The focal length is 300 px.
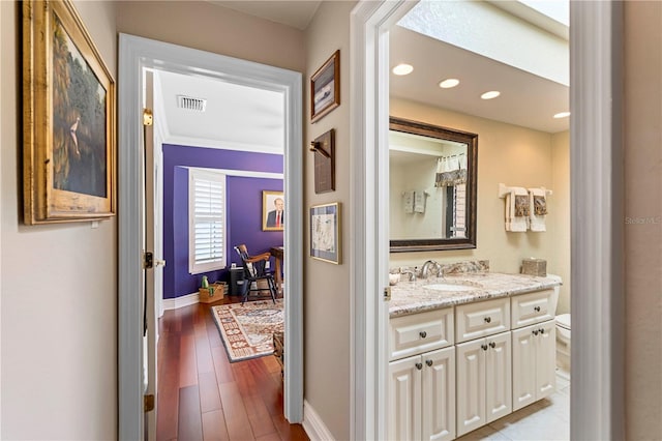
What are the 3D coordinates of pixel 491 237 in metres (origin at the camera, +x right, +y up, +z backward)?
(1.40, -0.15, -2.64)

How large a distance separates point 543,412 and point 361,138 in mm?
2242

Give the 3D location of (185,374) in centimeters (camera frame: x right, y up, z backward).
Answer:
(-120, -127, -252)

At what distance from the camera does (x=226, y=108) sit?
3.47 meters

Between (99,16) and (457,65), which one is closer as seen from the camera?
(99,16)

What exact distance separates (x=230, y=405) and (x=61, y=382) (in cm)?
154

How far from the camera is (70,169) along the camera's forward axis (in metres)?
0.83

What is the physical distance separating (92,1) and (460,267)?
2.64 meters

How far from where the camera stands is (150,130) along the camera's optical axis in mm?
1613

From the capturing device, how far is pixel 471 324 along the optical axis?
1.74 meters

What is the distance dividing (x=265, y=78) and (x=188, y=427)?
2173 millimetres

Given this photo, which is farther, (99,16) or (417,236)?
(417,236)

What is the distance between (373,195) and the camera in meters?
1.33

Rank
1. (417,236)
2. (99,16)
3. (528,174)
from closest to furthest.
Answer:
(99,16), (417,236), (528,174)

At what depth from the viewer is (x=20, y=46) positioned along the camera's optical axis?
636 millimetres

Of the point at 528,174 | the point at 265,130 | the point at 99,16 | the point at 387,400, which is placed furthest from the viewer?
the point at 265,130

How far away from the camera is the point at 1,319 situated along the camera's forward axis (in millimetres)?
565

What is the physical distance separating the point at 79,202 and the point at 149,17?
1185 millimetres

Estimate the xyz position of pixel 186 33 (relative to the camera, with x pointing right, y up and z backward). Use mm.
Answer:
(-768, 993, -1614)

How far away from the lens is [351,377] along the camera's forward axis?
1394 millimetres

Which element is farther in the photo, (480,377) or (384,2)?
(480,377)

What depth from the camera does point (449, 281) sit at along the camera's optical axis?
2.29 metres

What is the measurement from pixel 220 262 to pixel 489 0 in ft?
15.7
